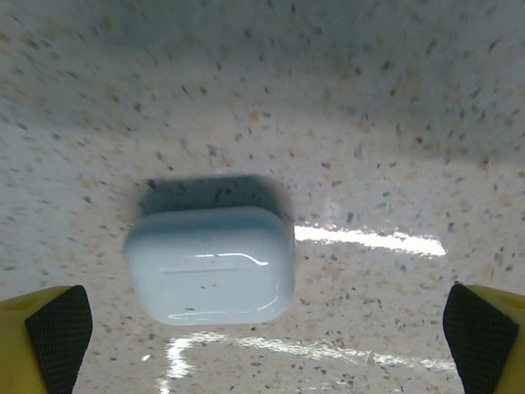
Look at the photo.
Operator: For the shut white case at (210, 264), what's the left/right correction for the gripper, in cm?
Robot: Left by 1.8 centimetres.
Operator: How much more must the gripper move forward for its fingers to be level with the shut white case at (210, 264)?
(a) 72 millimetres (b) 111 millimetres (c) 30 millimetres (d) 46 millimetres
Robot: c
